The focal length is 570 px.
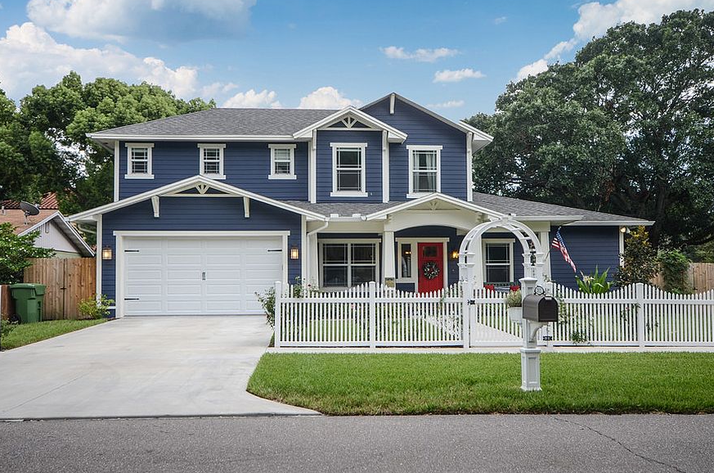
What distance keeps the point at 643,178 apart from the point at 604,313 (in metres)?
20.7

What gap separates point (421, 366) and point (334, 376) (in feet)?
4.60

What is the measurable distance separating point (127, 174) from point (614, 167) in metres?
22.1

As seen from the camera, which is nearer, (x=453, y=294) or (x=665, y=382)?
(x=665, y=382)

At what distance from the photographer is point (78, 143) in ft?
92.1

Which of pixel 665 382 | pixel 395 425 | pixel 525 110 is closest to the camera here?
pixel 395 425

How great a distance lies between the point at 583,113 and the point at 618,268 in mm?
10686

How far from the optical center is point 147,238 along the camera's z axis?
16.0 m

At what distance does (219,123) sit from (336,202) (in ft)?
16.4

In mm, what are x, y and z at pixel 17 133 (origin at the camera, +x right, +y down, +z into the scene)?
(-16556, -5003, 27757)

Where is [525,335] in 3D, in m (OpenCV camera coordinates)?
(1.98, 1.16, 6.71)

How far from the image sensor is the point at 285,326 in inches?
394

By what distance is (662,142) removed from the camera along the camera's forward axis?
88.5 ft

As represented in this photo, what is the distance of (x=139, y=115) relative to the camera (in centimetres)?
2696

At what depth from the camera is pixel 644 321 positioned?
10046 mm

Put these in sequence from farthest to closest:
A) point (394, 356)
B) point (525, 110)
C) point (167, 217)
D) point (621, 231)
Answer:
point (525, 110) > point (621, 231) > point (167, 217) > point (394, 356)

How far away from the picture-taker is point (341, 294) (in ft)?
33.5

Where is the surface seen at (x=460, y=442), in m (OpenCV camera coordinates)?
(0.90, 1.78, 4.95)

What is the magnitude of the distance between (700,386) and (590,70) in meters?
24.1

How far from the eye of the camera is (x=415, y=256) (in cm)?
1843

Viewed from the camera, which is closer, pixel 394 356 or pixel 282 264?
pixel 394 356

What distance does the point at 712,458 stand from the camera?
177 inches
